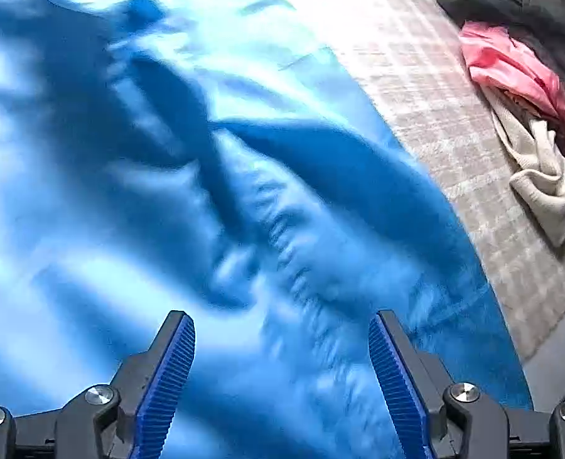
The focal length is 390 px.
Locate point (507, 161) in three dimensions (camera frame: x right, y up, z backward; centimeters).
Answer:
(20.7, 6.1, -30.9)

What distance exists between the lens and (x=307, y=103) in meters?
0.21

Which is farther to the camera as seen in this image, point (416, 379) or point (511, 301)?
point (511, 301)

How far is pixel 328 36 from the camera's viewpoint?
277 mm

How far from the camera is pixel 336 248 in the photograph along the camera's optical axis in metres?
0.19

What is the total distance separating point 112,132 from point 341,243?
4.94 inches

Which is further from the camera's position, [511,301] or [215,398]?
[511,301]

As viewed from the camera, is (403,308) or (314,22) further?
(314,22)

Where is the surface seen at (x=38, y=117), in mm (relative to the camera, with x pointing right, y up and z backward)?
(-125, 56, -163)

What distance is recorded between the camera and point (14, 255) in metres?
0.14

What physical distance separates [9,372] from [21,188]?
0.08 meters

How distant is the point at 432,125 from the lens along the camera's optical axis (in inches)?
11.15

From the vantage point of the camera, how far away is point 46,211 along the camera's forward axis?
153mm

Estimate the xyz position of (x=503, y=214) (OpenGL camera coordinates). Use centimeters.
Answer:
(18.3, 1.1, -28.4)

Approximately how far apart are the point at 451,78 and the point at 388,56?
0.242 ft

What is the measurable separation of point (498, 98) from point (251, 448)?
357 mm

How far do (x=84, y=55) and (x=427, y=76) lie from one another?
27.3 centimetres

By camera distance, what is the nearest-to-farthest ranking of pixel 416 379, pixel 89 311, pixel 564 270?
pixel 416 379 → pixel 89 311 → pixel 564 270

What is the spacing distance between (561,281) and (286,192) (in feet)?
0.95

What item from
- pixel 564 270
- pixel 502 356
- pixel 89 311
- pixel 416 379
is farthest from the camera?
pixel 564 270

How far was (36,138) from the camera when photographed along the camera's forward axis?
160mm

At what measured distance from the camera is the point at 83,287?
0.15 metres

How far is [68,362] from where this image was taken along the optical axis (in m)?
0.14
